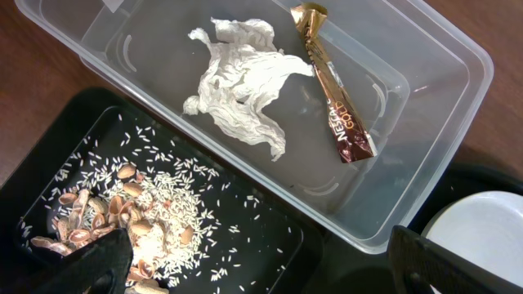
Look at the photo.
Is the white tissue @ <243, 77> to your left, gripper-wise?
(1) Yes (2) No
1
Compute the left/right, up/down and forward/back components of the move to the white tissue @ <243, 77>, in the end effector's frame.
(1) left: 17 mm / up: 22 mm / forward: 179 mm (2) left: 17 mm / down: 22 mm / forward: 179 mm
1
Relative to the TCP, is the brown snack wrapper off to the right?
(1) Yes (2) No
1
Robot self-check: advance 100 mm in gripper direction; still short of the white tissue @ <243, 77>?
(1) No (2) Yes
2
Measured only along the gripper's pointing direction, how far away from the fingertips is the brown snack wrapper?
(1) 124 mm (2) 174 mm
2
